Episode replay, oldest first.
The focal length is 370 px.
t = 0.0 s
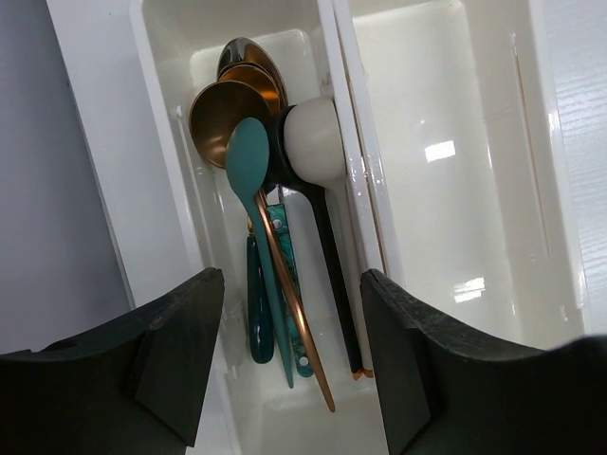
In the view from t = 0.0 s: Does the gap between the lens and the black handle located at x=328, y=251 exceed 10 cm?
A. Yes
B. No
A. Yes

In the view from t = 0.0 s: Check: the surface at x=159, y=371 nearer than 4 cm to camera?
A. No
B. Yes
A. No

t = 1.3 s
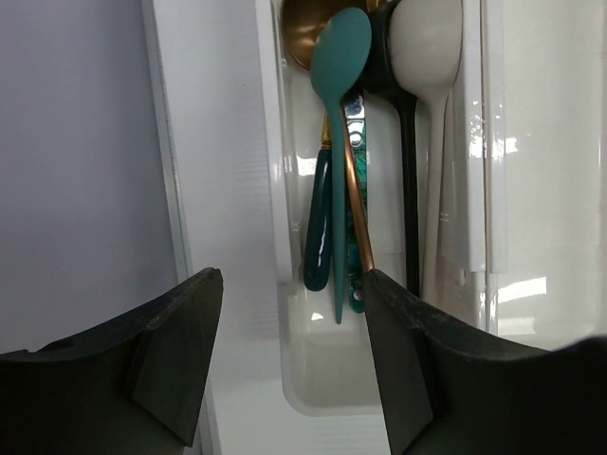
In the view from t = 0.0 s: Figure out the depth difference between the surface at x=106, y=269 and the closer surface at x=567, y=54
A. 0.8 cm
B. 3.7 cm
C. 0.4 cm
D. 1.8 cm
B. 3.7 cm

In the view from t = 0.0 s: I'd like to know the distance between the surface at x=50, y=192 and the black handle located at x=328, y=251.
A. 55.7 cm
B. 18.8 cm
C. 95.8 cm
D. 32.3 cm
B. 18.8 cm

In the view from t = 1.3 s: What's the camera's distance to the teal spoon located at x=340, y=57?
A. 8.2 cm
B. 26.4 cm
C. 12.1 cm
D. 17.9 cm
D. 17.9 cm

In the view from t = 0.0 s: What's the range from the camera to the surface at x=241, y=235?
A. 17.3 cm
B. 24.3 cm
B. 24.3 cm

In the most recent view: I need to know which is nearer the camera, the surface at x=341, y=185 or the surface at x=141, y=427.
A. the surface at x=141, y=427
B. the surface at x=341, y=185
A. the surface at x=141, y=427

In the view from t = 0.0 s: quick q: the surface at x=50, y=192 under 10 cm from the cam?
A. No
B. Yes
A. No

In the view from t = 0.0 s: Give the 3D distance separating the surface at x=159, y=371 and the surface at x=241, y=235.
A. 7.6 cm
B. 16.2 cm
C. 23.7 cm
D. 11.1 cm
B. 16.2 cm

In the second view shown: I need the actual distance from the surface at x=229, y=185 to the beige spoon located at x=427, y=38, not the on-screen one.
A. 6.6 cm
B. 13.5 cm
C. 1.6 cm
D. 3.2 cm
B. 13.5 cm

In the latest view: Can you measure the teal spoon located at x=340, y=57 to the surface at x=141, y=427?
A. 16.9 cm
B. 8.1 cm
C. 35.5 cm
A. 16.9 cm

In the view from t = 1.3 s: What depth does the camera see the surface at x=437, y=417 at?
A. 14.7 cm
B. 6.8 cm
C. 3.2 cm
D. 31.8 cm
B. 6.8 cm

